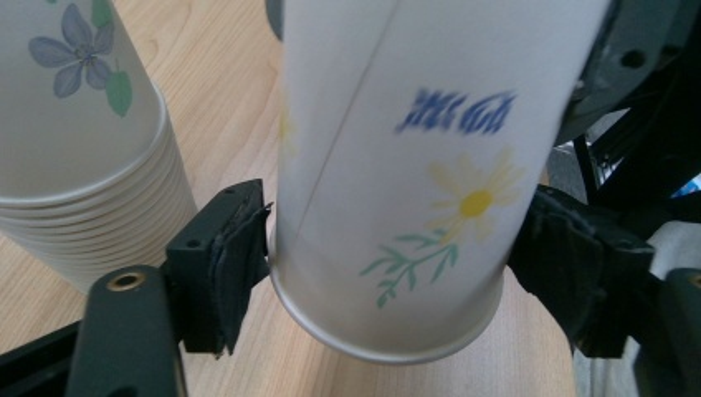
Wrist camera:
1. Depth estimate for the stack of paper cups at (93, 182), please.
~4.6 in
